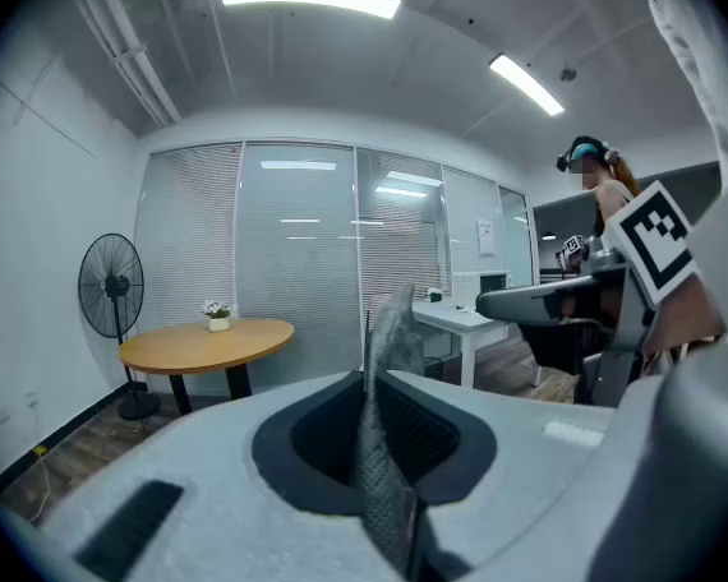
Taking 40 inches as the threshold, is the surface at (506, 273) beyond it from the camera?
Yes.
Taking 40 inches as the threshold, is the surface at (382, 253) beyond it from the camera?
Yes.
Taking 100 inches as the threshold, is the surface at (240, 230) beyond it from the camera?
No.
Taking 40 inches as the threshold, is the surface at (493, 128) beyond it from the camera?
Yes.
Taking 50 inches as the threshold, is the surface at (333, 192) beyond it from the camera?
Yes.
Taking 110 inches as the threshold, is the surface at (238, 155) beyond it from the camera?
No.
